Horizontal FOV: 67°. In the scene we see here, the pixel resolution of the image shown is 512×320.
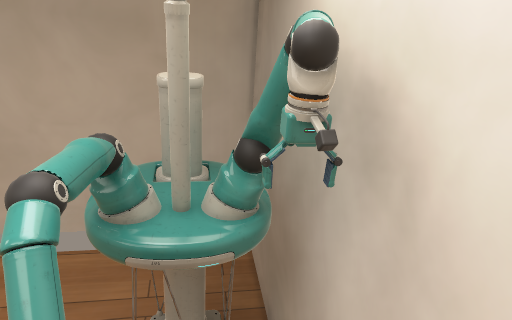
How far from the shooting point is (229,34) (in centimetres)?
211.2

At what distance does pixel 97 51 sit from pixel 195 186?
125.5 centimetres

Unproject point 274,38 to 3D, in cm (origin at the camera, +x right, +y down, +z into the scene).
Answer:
(8.2, -53.9, 170.5)

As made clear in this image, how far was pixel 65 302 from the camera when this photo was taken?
76.42 inches

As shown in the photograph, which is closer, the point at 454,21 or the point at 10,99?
the point at 454,21

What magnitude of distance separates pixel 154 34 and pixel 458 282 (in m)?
1.913

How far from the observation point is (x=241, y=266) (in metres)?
2.269

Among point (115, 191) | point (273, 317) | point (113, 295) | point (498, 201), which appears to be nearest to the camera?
point (498, 201)

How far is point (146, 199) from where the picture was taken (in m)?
1.009

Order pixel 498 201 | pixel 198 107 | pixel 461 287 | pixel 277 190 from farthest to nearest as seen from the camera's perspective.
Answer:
pixel 277 190 → pixel 198 107 → pixel 461 287 → pixel 498 201

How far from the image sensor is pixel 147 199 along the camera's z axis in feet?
3.311

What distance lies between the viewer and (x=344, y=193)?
94.9cm

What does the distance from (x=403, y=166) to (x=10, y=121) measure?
7.140ft

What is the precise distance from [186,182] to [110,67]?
4.398ft

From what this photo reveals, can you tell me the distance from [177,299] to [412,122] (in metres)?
1.125

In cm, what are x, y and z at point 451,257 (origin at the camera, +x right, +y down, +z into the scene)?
(28.6, 14.3, 56.2)

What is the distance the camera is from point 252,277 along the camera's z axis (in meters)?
2.190

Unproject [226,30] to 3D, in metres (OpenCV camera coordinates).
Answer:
(-0.161, -0.708, 2.100)

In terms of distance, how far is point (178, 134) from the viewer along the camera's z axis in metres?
0.964

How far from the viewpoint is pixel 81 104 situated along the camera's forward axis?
214.4 centimetres

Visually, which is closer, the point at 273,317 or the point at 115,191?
the point at 115,191

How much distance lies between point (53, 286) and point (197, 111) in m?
0.692

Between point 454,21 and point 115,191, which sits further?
point 115,191
